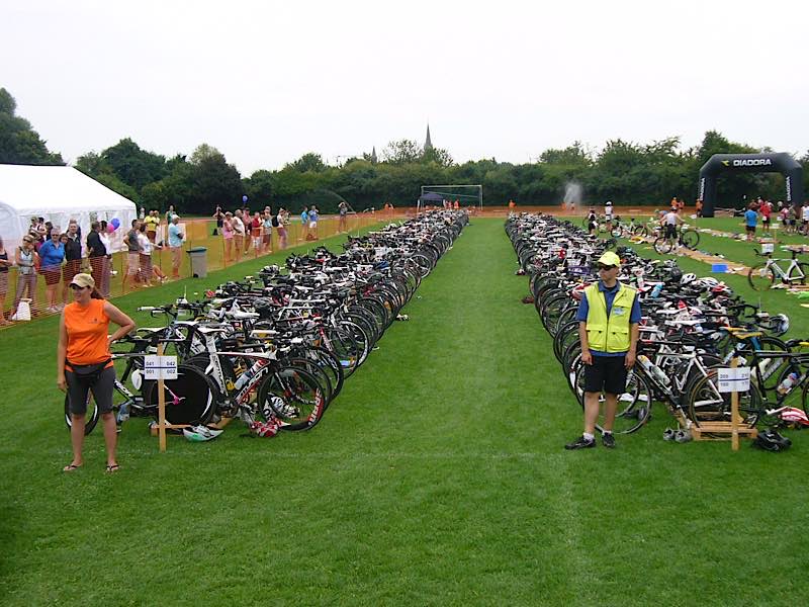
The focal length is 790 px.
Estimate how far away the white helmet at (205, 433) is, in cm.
684.4
